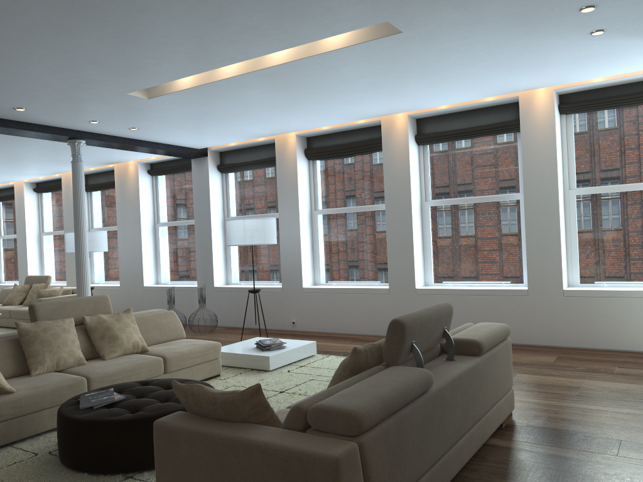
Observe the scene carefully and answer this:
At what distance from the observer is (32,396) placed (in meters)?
4.09

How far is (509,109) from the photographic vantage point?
23.0ft

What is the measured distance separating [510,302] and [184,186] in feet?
20.4

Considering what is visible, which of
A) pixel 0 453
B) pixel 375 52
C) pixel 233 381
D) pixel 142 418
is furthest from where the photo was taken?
pixel 233 381

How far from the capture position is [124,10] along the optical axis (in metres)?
3.76

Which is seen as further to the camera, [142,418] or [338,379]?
[142,418]

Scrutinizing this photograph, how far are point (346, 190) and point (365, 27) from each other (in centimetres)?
397

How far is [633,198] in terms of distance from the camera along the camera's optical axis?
6353 mm

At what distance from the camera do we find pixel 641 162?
633cm

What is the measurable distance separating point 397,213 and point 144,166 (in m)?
5.40

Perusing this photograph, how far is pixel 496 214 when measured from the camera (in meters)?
7.19

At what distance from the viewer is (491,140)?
7232mm

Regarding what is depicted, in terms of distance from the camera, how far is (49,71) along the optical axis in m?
4.97

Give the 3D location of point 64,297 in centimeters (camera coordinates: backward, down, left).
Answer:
(-1006, 103, 463)

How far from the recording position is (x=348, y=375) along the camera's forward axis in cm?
293

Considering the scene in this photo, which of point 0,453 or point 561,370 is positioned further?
point 561,370

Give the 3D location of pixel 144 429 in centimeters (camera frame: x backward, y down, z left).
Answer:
(-339, 115, 108)

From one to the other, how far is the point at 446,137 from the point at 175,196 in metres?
5.37

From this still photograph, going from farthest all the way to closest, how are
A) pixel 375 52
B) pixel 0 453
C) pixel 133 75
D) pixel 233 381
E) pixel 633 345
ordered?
1. pixel 633 345
2. pixel 233 381
3. pixel 133 75
4. pixel 375 52
5. pixel 0 453

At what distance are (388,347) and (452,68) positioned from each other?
3.42 meters

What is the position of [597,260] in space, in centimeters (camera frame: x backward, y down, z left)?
(-657, 23, -326)

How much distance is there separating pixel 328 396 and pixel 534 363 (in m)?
3.98

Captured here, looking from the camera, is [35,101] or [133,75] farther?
[35,101]
